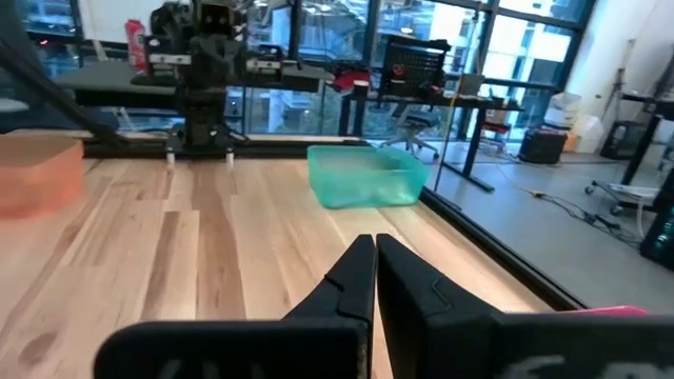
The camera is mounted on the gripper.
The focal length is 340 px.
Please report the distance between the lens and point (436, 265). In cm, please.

42.7 centimetres

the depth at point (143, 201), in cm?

48.8 centimetres

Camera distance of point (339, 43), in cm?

352.8 centimetres

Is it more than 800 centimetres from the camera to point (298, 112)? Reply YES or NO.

NO

